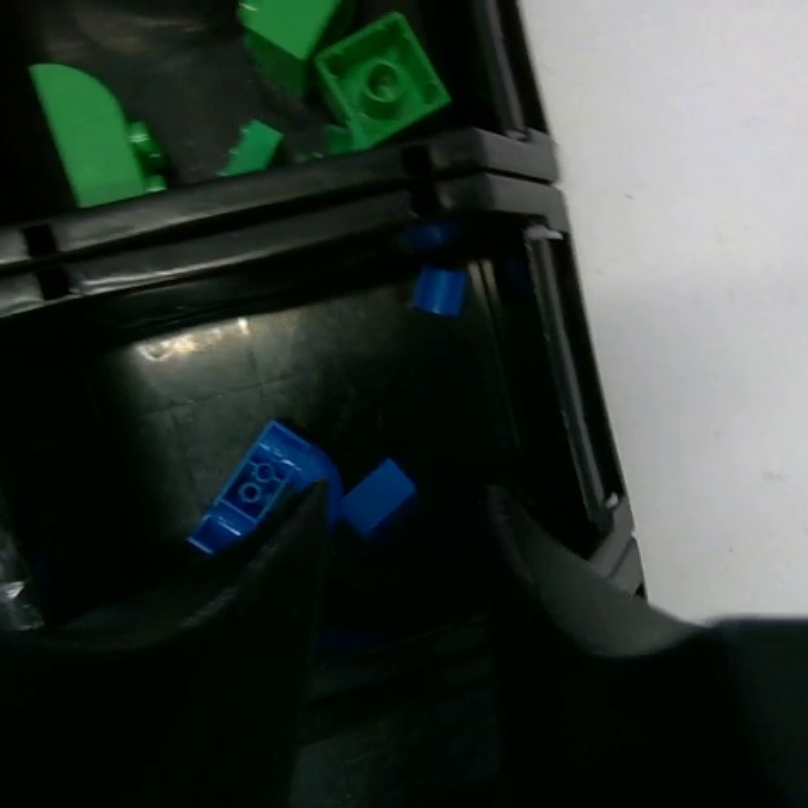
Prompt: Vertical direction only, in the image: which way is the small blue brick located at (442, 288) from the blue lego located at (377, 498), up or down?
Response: up

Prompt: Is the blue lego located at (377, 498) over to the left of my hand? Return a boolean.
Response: true

